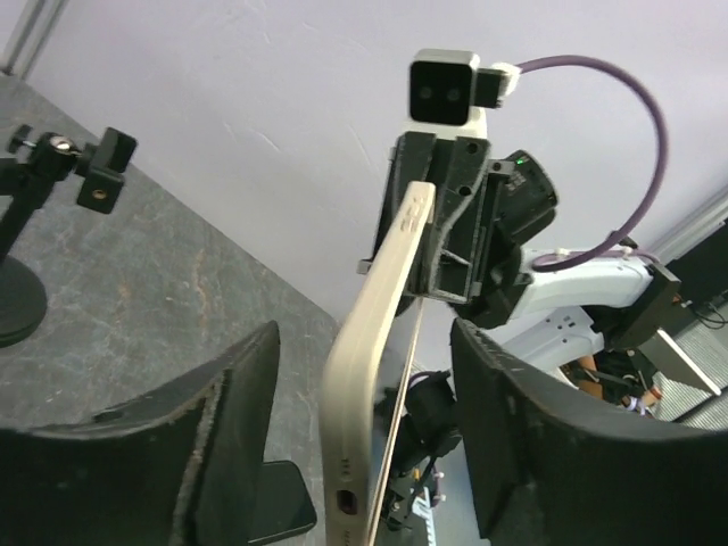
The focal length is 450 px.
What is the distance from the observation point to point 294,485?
474 millimetres

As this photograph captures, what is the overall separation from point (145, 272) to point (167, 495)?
555 mm

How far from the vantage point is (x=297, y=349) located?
0.677 metres

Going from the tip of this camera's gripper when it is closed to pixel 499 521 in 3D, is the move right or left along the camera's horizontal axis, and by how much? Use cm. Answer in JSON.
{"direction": "right", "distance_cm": 3.0}

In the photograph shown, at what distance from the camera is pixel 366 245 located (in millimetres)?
822

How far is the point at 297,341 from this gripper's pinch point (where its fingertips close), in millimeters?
561

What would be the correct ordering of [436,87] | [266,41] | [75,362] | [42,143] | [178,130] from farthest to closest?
[178,130] → [266,41] → [75,362] → [42,143] → [436,87]

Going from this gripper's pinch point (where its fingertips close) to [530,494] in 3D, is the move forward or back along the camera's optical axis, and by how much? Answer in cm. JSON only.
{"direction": "back", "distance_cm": 7.1}

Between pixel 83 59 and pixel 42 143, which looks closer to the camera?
pixel 42 143

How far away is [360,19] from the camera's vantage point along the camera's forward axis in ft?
2.193

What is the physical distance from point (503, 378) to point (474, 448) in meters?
0.033

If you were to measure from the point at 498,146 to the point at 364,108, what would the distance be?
23.1cm

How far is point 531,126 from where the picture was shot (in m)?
0.728

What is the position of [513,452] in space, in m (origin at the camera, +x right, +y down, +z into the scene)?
(0.028, 0.035, 0.087)

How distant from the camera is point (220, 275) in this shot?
67.2cm

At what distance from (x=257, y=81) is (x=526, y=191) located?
528mm

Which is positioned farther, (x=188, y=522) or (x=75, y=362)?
(x=75, y=362)

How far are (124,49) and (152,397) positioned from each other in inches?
30.89

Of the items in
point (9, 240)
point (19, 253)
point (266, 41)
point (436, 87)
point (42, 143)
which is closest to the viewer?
point (436, 87)

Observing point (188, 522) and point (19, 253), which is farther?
point (19, 253)

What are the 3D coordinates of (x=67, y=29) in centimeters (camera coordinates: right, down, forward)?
(-46.3, -37.6, 67.4)

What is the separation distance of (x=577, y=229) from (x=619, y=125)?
184 millimetres

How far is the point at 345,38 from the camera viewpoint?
2.228 ft

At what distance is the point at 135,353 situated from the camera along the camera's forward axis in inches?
18.23

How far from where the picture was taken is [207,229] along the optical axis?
740mm

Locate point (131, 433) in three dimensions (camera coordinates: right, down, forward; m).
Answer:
(-0.033, 0.022, 0.061)

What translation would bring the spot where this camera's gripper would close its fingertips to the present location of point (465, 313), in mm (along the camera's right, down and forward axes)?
(86, 16, 247)
